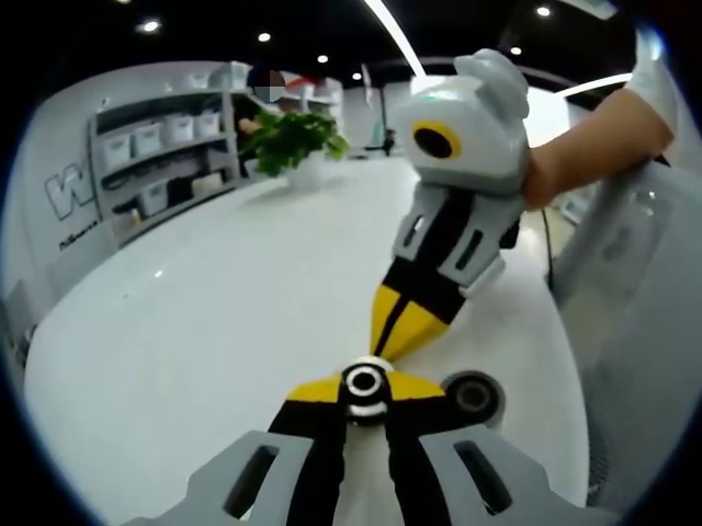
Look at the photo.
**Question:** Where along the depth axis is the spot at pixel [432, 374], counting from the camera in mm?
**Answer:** 141

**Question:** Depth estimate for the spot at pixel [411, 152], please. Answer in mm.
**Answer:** 125

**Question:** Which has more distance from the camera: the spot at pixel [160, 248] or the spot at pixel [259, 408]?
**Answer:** spot at pixel [160, 248]

